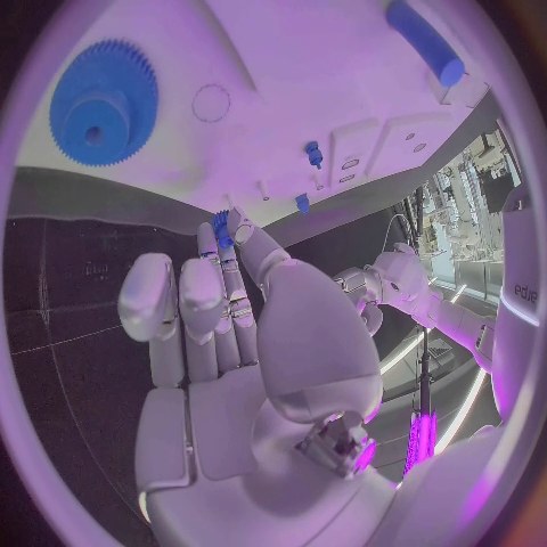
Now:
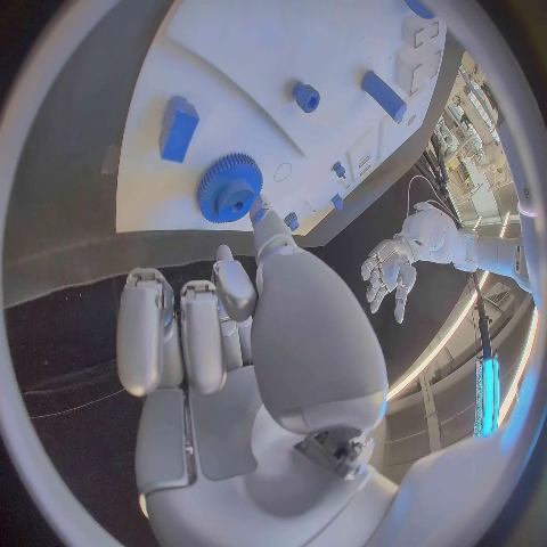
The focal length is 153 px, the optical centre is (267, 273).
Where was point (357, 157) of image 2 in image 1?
[343, 152]
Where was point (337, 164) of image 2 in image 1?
[313, 145]
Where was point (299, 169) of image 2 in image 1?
[247, 116]
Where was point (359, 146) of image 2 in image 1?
[351, 135]
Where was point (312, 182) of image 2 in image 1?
[270, 155]
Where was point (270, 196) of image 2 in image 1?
[192, 146]
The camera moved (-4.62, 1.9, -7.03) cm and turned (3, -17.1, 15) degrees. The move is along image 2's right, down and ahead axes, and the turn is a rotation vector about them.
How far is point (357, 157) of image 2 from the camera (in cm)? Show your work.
Match in image 1: (343, 152)
Lens distortion: too large to triangulate
Depth by eye ≈ 18.5 cm
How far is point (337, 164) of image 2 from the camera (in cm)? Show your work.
Match in image 1: (313, 145)
Lens distortion: too large to triangulate
Depth by eye ≈ 18.8 cm
